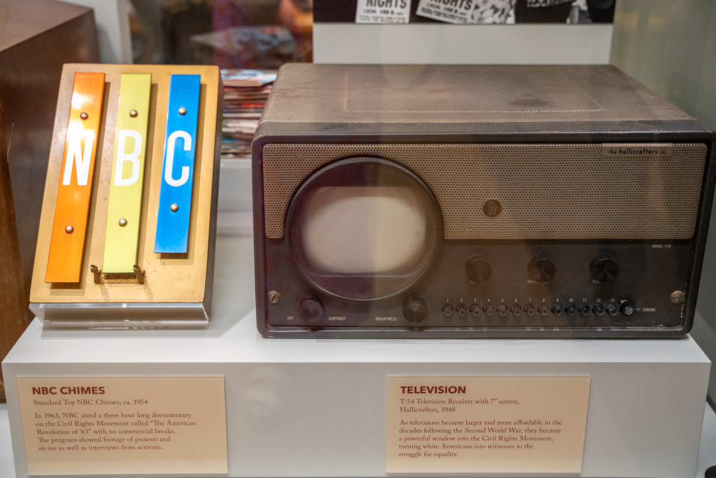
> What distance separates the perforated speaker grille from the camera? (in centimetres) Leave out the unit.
112.2
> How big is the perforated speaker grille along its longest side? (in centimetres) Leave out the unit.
48.5
